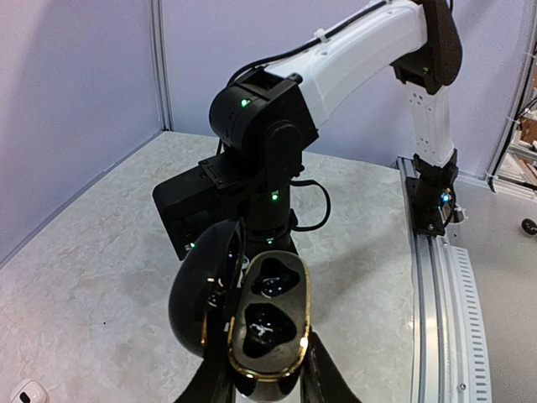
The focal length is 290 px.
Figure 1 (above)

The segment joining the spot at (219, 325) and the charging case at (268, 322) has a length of 14 mm.
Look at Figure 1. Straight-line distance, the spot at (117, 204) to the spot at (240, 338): 567 mm.
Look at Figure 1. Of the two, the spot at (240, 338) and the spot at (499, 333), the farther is the spot at (499, 333).
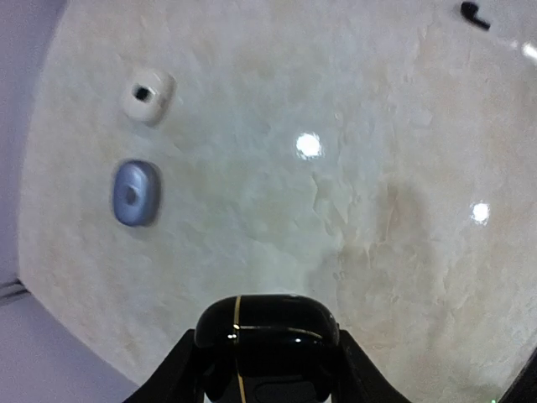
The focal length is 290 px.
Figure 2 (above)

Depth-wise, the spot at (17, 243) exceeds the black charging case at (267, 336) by 302 mm.
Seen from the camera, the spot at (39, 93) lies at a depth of 321 mm.
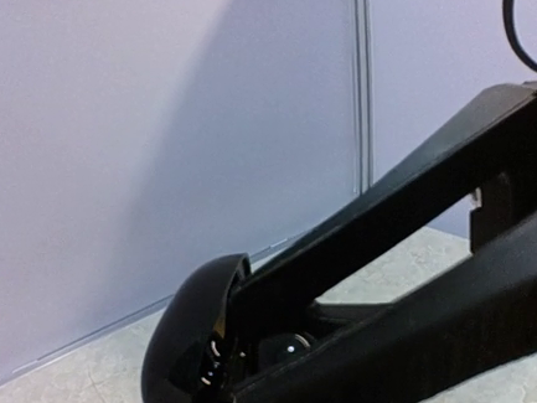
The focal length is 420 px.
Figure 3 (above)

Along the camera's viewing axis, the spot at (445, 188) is 73 mm out.
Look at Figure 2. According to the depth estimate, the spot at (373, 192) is 206 mm from the camera.
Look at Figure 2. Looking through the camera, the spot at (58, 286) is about 332 mm away.
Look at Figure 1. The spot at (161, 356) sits 306 mm from the camera.
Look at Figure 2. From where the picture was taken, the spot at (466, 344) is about 187 mm away.
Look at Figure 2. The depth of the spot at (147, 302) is 277 mm.
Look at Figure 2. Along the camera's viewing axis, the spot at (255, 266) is 237 mm out.
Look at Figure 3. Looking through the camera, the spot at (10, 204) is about 484 mm away.
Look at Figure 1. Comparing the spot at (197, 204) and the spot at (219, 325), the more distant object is the spot at (197, 204).
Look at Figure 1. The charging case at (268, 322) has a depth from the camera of 77 mm.
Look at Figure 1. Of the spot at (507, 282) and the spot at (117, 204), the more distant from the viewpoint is the spot at (117, 204).
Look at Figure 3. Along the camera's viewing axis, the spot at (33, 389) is 468 mm out.
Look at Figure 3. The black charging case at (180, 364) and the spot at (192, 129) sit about 615 mm from each other.
